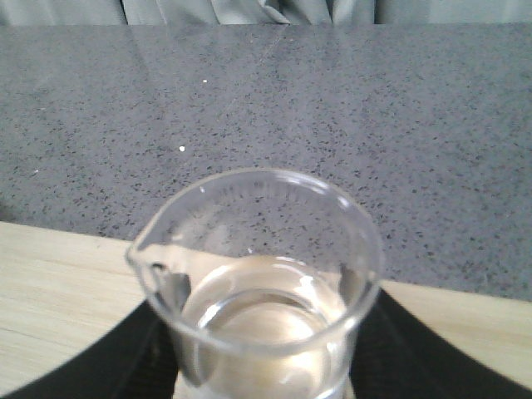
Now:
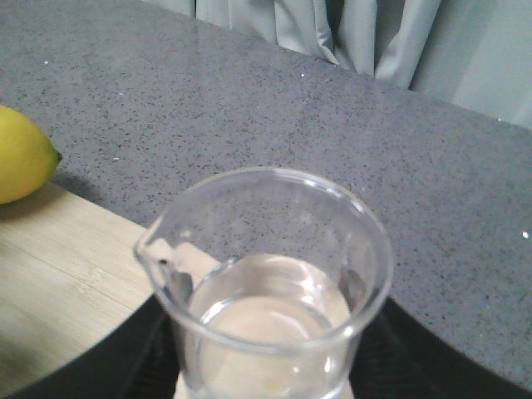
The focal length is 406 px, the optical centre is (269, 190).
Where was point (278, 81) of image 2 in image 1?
[224, 53]
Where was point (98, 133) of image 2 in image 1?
[14, 151]
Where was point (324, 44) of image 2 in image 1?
[267, 4]
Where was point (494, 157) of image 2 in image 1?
[495, 56]
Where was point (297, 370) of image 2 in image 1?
moved
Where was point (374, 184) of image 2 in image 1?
[359, 118]
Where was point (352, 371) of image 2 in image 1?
on the gripper
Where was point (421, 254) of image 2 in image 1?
[441, 174]
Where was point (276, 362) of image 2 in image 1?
moved
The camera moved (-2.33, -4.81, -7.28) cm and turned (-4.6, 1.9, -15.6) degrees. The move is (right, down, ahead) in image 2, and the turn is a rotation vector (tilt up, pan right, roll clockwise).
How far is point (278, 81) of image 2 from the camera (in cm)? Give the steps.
Match in image 1: (224, 53)
Lens distortion: small
With the camera's turn undone = (224, 53) rotated by (4.6, -1.9, 15.6) degrees = (253, 6)
Parallax in y = 6 - 81 = -75 px
Pixels from centre = 6 - 190 = -184 px
Depth = (focal length * move down - pixels from centre * move ahead) / parallax = (406 * (-4.81) - (-184) * (-7.28)) / (-75) = (-1952.86 - 1339.52) / (-75) = -3292.38 / (-75) = 43.9 cm
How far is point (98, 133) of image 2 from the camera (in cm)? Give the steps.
Match in image 1: (14, 151)
Lens distortion: small
With the camera's turn undone = (14, 151) rotated by (4.6, -1.9, 15.6) degrees = (15, 45)
Parallax in y = 45 - 133 = -88 px
Pixels from centre = 45 - 190 = -145 px
Depth = (focal length * move down - pixels from centre * move ahead) / parallax = (406 * (-4.81) - (-145) * (-7.28)) / (-88) = (-1952.86 - 1055.6) / (-88) = -3008.46 / (-88) = 34.2 cm
